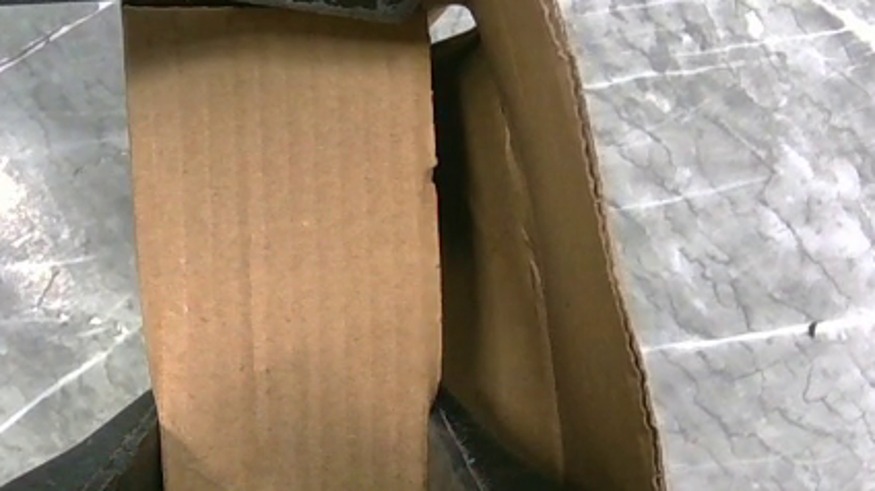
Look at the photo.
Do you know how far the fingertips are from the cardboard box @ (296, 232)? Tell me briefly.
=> 1.6 inches, roughly.
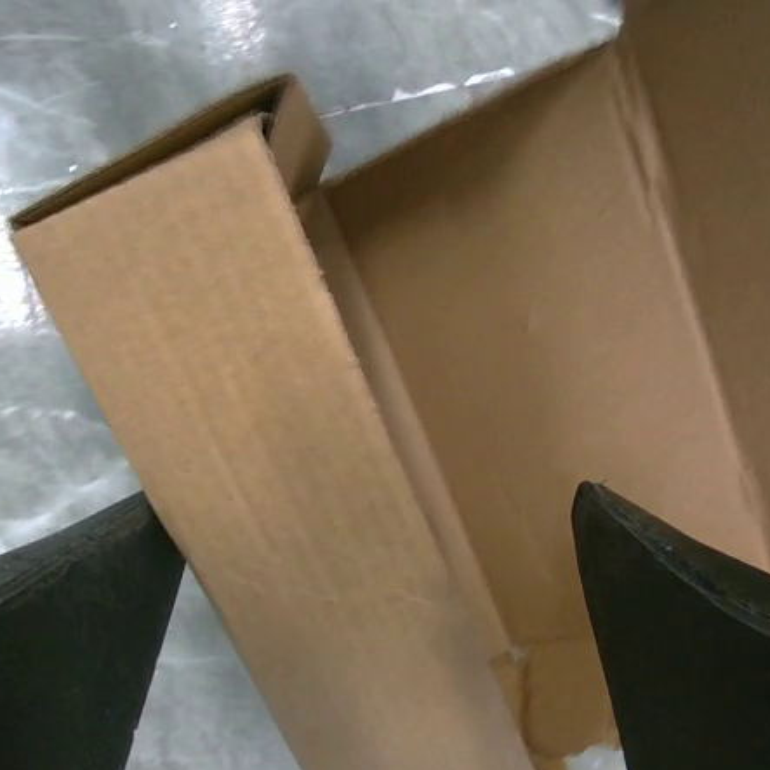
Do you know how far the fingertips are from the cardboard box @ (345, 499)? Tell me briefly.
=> 1.2 inches, roughly.
